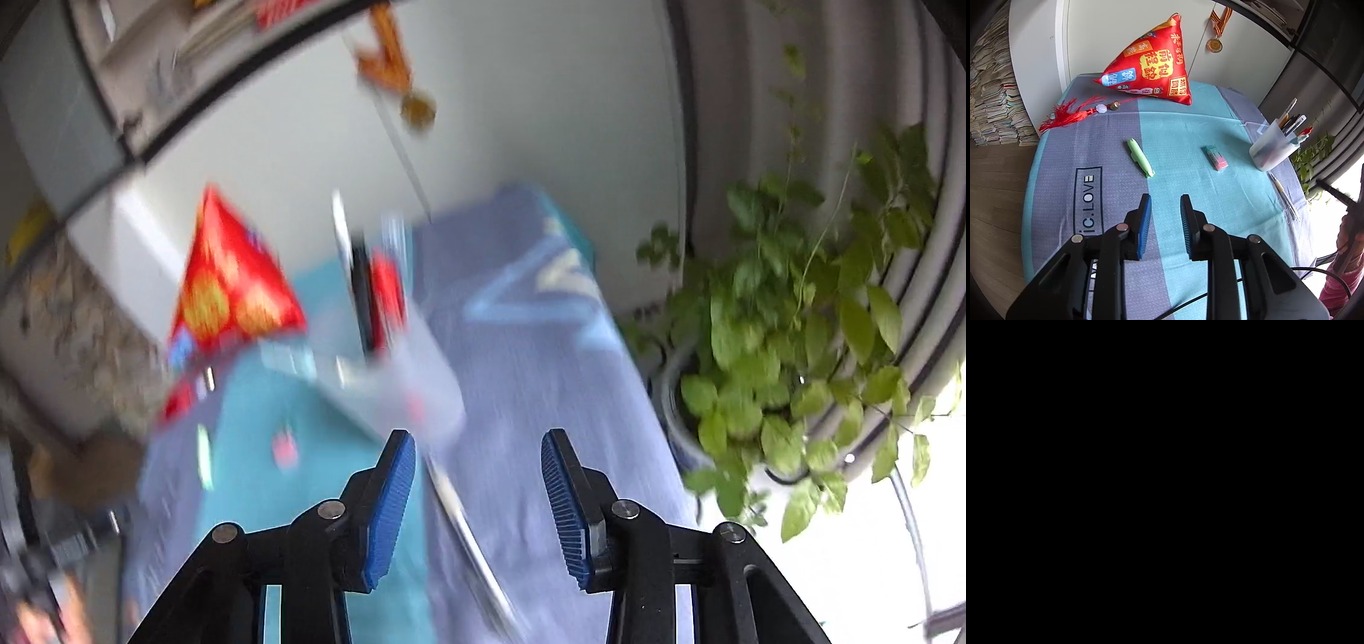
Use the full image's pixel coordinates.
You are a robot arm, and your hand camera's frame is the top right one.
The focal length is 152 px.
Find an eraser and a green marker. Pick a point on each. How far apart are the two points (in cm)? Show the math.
Eraser: at (1215, 154), depth ~ 24.9 cm
Green marker: at (1141, 157), depth ~ 21.0 cm
Gap across the image ~ 11.8 cm
Depth gap = 24.9 - 21.0 = 3.9 cm
Total distance = sqrt(gap across the image**2 + depth gap**2) = sqrt(11.8**2 + 3.9**2) = 12.4 cm
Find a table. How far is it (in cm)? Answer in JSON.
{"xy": [1216, 201], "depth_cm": 21.2}
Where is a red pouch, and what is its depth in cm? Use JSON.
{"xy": [1152, 66], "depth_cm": 22.2}
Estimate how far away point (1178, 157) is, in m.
0.24
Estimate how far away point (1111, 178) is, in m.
0.19
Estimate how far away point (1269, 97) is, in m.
0.76
